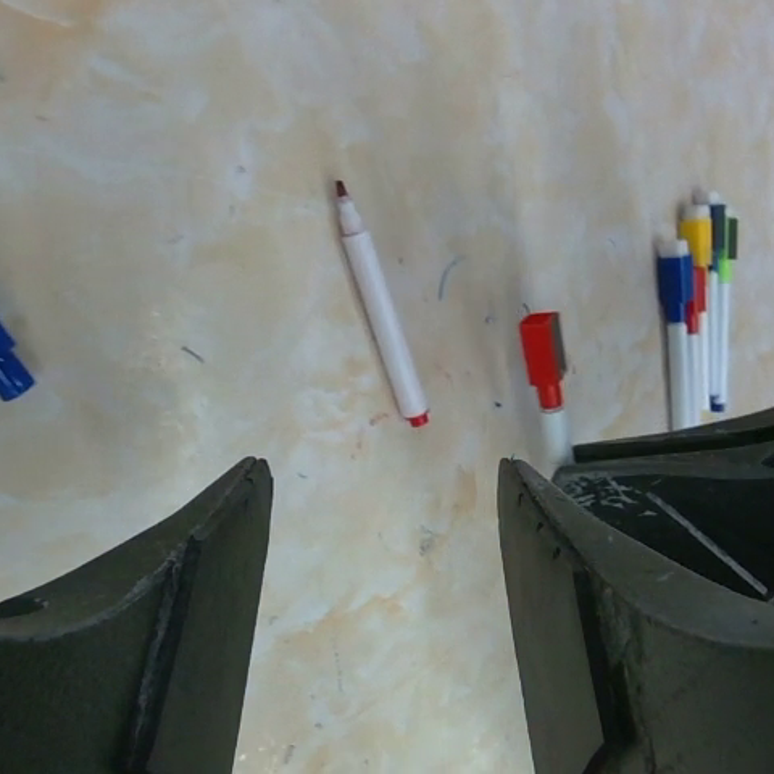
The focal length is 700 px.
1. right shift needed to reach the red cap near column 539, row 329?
yes
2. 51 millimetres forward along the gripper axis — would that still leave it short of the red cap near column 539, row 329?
yes
